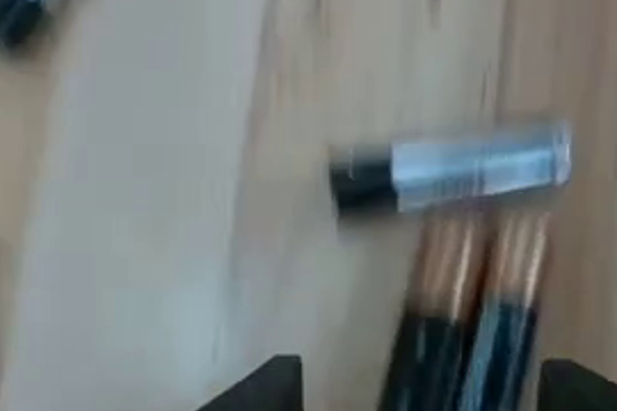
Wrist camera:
The distance from the camera to the silvery battery near (449, 172) is 0.16 m.
The estimated length of the silvery battery near (449, 172) is 0.05 m.
